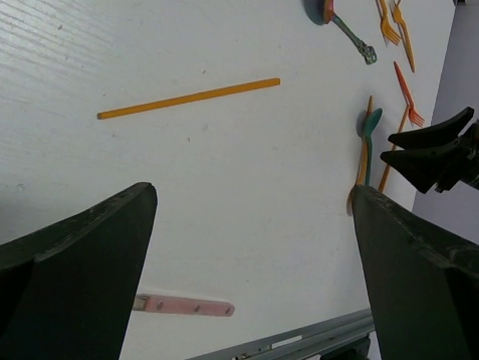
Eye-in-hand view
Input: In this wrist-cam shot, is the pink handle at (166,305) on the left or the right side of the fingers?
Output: Left
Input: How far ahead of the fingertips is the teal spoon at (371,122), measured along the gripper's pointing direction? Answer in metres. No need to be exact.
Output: 0.30 metres
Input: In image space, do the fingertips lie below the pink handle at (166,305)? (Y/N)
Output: N
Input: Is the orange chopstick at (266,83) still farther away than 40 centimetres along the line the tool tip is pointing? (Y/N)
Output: N
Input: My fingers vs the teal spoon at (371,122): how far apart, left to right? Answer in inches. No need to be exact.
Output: 6 inches to the right
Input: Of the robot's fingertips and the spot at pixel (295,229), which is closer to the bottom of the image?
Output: The spot at pixel (295,229)
